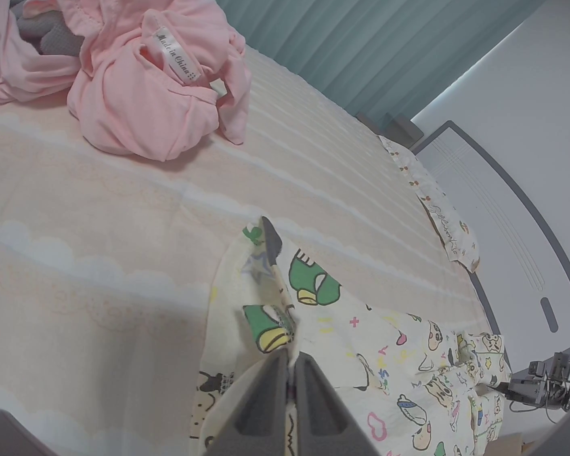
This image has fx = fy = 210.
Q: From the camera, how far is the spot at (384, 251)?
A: 27.8 centimeters
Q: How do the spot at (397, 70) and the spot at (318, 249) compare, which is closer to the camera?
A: the spot at (318, 249)
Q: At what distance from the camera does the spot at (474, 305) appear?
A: 53.4 centimeters
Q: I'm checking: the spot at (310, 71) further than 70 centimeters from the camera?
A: yes
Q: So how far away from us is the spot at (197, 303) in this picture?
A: 10.5 centimeters
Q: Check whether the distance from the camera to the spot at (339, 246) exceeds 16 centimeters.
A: yes
